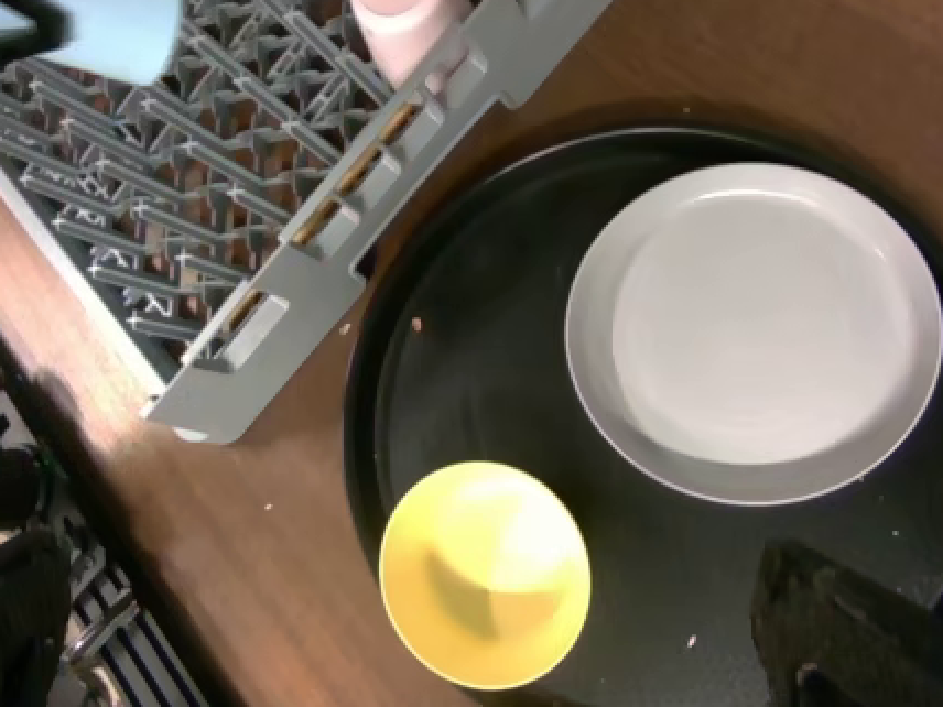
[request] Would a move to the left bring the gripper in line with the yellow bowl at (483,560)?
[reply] no
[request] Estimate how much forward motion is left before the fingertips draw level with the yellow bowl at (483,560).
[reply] 10.3in
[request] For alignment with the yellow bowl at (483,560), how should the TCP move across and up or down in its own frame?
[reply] 1.8in right and 9.8in down
